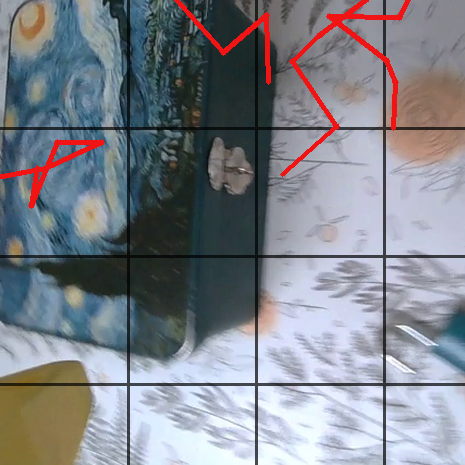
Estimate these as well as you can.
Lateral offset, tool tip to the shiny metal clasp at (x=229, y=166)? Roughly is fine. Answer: left by 2 centimeters
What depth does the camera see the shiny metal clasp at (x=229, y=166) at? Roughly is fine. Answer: 20 centimeters
